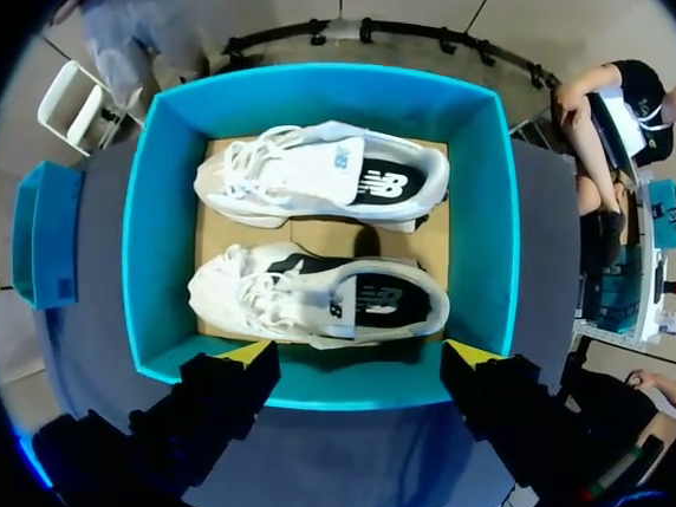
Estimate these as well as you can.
depth from camera for the surface at (265, 103)
Options: 34.8 centimeters | 23.1 centimeters | 15.4 centimeters
-> 23.1 centimeters
distance camera the surface at (346, 47)
Options: 51.0 centimeters | 23.3 centimeters | 10.7 centimeters | 111.5 centimeters
-> 111.5 centimeters
How far apart are the surface at (151, 206) and the surface at (346, 47) in real space, point to point?
Options: 241.1 centimeters | 58.2 centimeters | 150.1 centimeters | 93.4 centimeters
-> 150.1 centimeters
how far apart the surface at (265, 103) and the surface at (167, 333)
Options: 29.0 centimeters | 47.3 centimeters
-> 29.0 centimeters
Would you say the surface at (349, 403) or the surface at (151, 206) is farther from the camera?
Options: the surface at (151, 206) | the surface at (349, 403)
-> the surface at (151, 206)
Distance from camera: which is greater, the surface at (167, 333) or the surface at (327, 332)?
Options: the surface at (167, 333) | the surface at (327, 332)
-> the surface at (167, 333)
Could you estimate how far the surface at (335, 306) is from the camera?
Options: 9.6 centimeters | 93.0 centimeters | 20.5 centimeters | 43.7 centimeters
-> 20.5 centimeters
Give an estimate of the distance between the surface at (335, 306) and the surface at (327, 332).
Options: 0.3 centimeters | 1.2 centimeters | 0.6 centimeters | 2.4 centimeters
-> 2.4 centimeters
